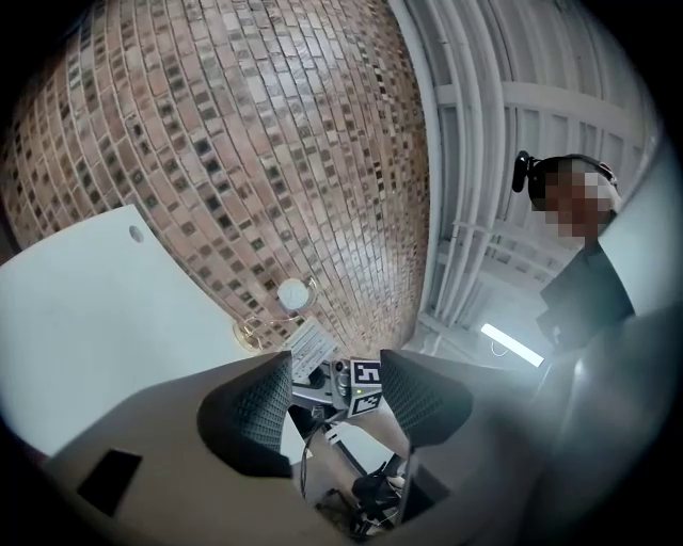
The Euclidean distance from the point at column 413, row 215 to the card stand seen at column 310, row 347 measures 1.2 m.
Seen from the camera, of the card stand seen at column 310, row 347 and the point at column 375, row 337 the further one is the point at column 375, row 337.
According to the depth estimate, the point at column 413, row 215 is 1.2 m from the camera.
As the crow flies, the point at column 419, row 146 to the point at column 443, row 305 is 2.0 m.
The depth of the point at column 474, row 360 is 1.8 m.
